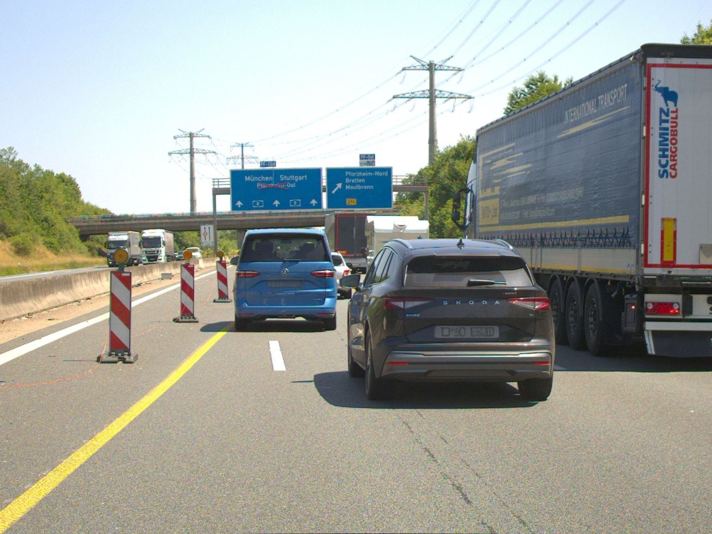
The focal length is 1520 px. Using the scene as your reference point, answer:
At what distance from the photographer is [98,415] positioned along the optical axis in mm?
13502

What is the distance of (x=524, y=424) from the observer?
521 inches

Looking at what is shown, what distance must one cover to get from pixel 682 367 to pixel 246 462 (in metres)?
9.83

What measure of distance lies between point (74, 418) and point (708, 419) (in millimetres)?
5607

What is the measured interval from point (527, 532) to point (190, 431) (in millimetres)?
4939

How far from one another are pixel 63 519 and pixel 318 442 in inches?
139

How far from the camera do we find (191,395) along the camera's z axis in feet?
50.4

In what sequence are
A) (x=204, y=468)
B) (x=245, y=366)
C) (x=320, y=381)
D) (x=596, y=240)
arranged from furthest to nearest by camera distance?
(x=596, y=240) → (x=245, y=366) → (x=320, y=381) → (x=204, y=468)

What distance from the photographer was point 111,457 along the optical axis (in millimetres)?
10908

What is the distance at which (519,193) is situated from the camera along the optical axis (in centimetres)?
2852

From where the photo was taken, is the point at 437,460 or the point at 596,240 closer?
the point at 437,460

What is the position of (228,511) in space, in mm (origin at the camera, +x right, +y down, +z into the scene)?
(-726, 1393, 8736)

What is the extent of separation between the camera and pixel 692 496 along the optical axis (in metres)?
9.29

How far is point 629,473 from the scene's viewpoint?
1036cm

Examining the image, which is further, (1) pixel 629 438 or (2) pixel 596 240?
(2) pixel 596 240

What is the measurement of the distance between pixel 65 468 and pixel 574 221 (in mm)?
14317

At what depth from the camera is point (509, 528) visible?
8300 millimetres

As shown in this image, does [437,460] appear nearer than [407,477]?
No

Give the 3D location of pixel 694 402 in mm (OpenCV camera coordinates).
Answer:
(3331, 1319, 14984)

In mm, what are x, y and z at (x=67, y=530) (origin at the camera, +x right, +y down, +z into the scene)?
(-1538, 1397, 8154)

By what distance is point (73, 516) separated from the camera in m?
8.60

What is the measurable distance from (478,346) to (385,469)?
3668 mm

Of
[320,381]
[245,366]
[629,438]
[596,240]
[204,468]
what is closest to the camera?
[204,468]
